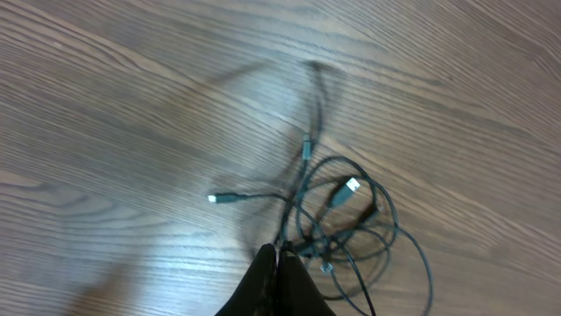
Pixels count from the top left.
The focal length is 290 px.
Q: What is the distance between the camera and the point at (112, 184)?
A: The point at (112, 184) sits about 30.9 cm away.
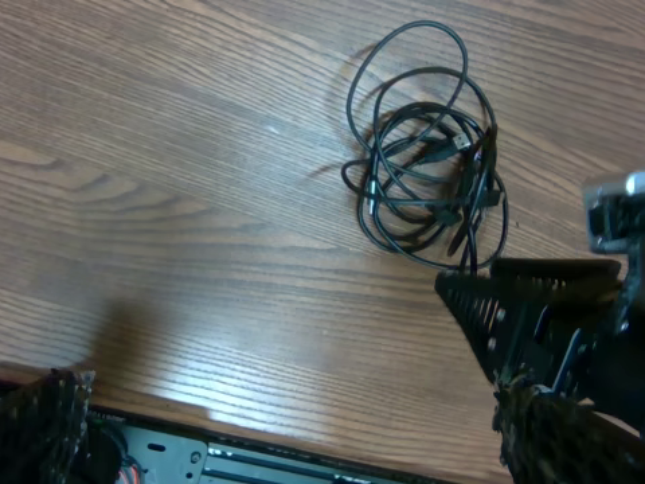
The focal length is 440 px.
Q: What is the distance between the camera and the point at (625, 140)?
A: The point at (625, 140) sits about 45.3 cm away.
